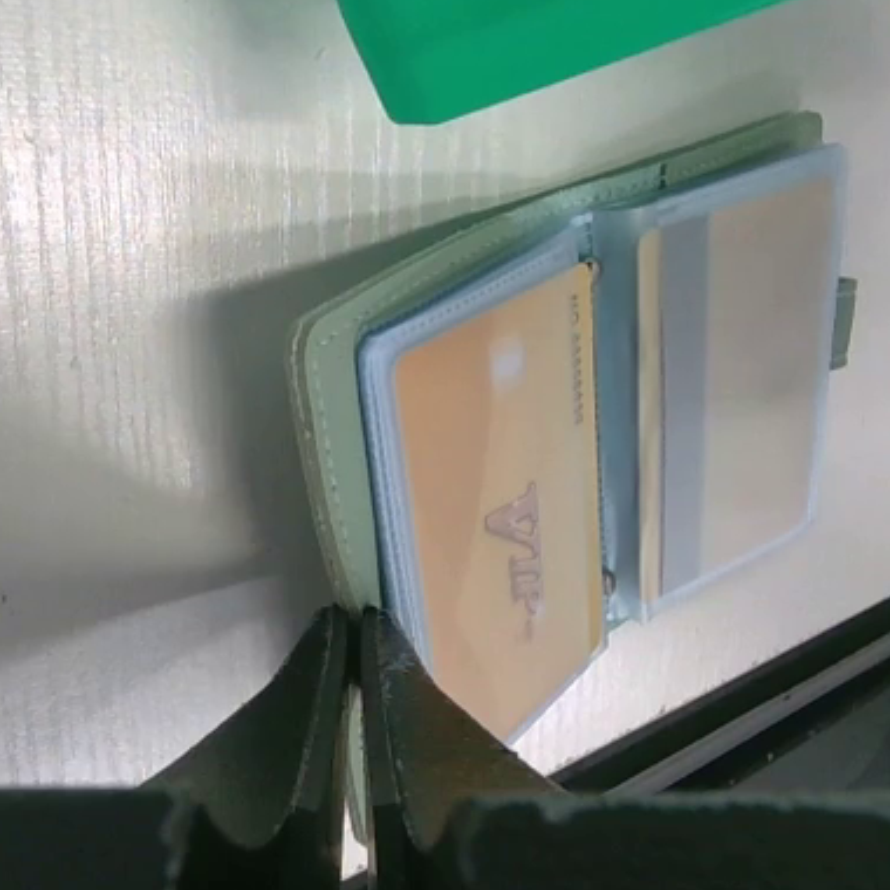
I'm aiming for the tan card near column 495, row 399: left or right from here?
Right for the tan card near column 495, row 399.
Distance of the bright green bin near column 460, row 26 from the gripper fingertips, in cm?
The bright green bin near column 460, row 26 is 8.7 cm away.
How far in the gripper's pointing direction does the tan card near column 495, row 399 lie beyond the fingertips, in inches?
Looks like 1.3 in.
